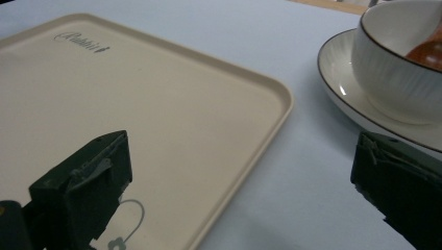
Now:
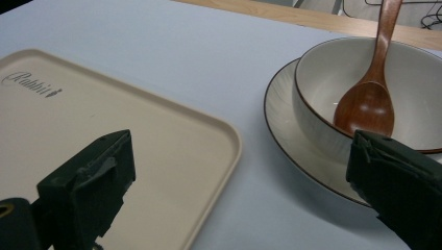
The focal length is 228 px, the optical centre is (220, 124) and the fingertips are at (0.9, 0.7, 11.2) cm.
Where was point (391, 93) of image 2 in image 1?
out of view
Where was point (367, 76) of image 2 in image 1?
[434, 35]
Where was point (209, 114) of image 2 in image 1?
[258, 73]
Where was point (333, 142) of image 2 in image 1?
[405, 80]
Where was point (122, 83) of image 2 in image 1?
[168, 44]
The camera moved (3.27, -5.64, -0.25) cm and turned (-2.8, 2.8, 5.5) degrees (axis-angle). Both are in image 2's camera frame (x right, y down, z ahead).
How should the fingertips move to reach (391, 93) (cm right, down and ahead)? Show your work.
Match in image 1: out of view, so can't triangulate
Estimated depth ≈ 19.1 cm
Right of the camera ≈ 14.5 cm
Down from the camera ≈ -2.7 cm
From the fingertips = (right, down, depth) − fingertips = (14.5, -2.7, 19.1) − (0.9, 0.7, 11.2) = (13.6, -3.4, 7.9) cm
If I closed now, would that point be between the fingertips? no
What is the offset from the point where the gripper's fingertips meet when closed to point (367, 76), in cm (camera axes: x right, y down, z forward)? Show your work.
Match in image 1: (434, 35)
Lens distortion: small
With the camera's turn undone = (434, 35) rotated by (2.8, -2.8, -5.5) degrees = (409, 7)
Shift in y = 7 − 76 = -69 px
Pixels from centre = 7 − 124 = -117 px
Depth = (focal length × move down − pixels from centre × move ahead) / shift = (228 × (-5.64) − (-117) × (-0.25)) / (-69) = (-1285.92 − 29.25) / (-69) = -1315.17 / (-69) = 19.1 cm
Right of the camera ≈ 12.5 cm
Down from the camera ≈ -4.1 cm
From the fingertips = (right, down, depth) − fingertips = (12.5, -4.1, 19.1) − (0.9, 0.7, 11.2) = (11.6, -4.8, 7.9) cm
If I closed now, would that point be between the fingertips? no
